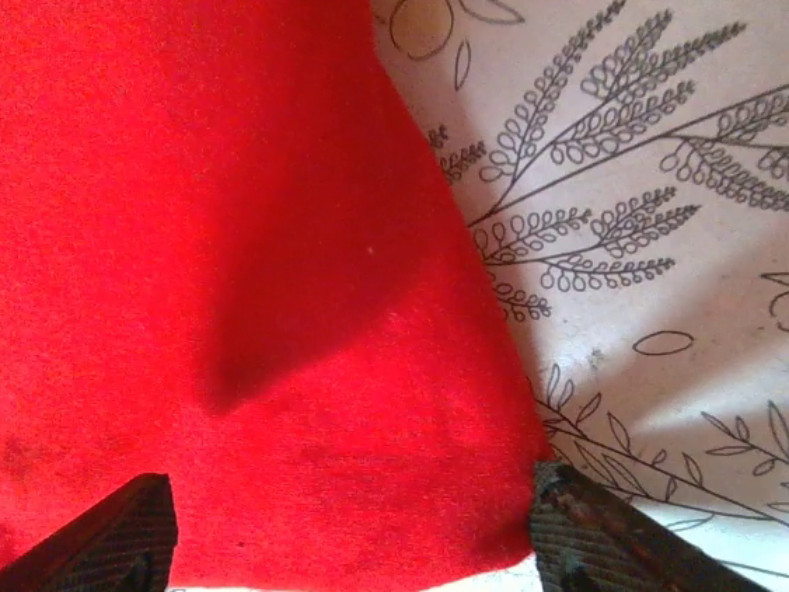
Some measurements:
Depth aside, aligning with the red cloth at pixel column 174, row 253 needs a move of 4 cm to the left and 3 cm up.
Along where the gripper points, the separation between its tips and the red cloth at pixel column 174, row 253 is 4 cm.
